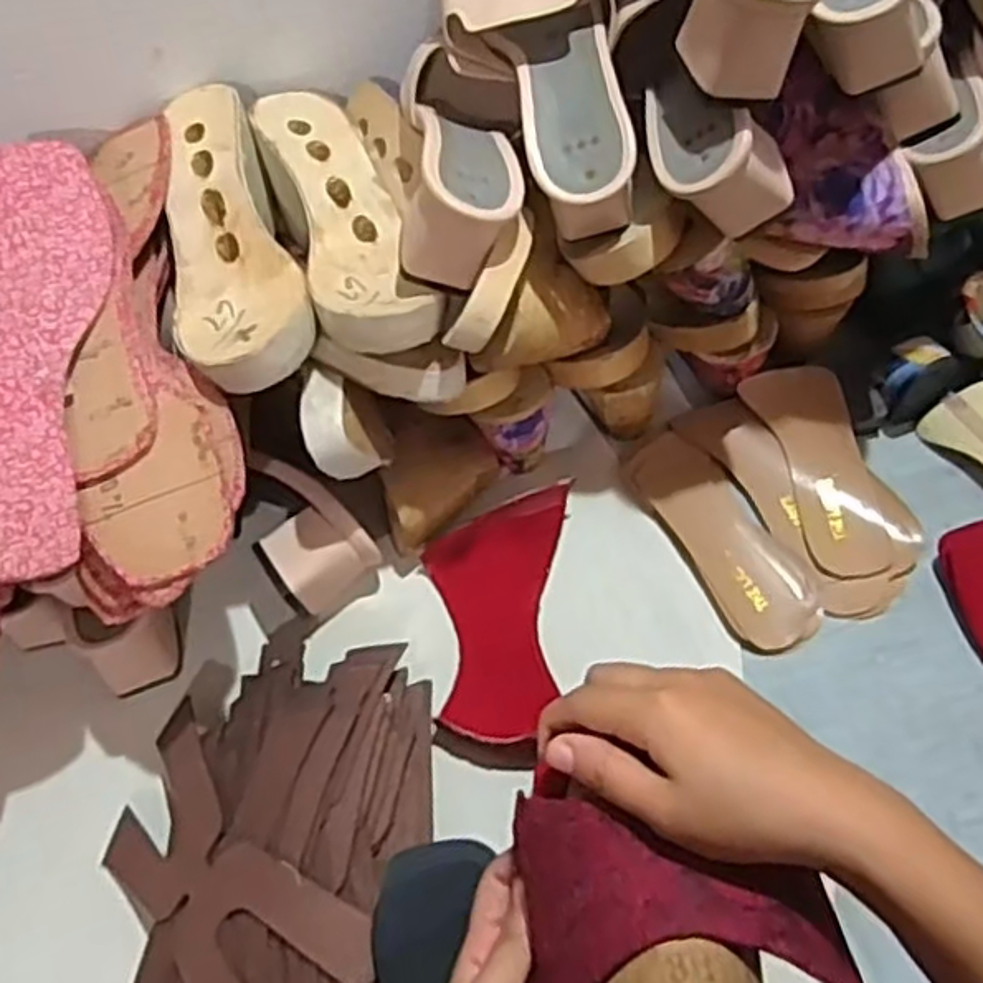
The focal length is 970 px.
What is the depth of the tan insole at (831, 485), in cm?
66.2
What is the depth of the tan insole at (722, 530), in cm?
63.8
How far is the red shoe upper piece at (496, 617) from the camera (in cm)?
61.6
